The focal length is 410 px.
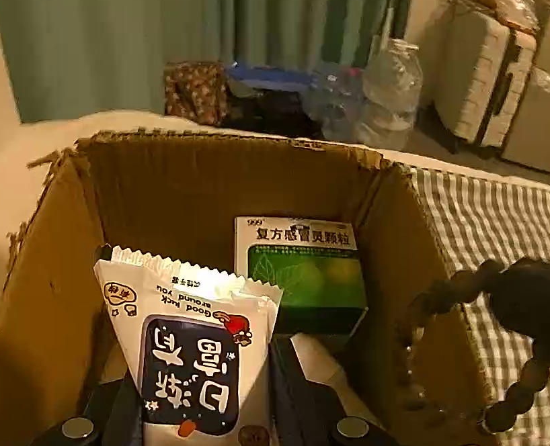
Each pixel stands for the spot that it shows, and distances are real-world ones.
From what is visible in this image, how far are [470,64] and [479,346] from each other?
1.530 meters

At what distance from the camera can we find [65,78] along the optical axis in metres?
0.642

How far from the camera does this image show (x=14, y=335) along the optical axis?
15.1 centimetres

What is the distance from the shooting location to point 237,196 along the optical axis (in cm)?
27.2

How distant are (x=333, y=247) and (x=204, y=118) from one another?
1.281m

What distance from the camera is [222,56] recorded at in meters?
1.891

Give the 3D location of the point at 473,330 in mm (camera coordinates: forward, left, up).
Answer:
(333, -182, -93)

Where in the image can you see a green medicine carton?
(303, 275)

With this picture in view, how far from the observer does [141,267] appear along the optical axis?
0.094 metres

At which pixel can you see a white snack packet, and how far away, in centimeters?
[192, 363], 9.2 centimeters

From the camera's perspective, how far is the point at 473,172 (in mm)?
501

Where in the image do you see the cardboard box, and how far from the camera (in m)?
[403,215], 0.247 m

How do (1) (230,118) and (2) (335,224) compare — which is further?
(1) (230,118)

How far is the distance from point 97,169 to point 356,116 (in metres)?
1.412

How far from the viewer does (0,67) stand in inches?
14.68

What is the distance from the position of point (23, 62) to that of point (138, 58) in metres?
0.410

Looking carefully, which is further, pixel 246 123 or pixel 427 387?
pixel 246 123

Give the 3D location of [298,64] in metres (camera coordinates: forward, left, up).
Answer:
(1.962, -0.132, 0.791)

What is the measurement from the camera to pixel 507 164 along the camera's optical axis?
1.710 metres

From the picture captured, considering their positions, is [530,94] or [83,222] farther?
[530,94]
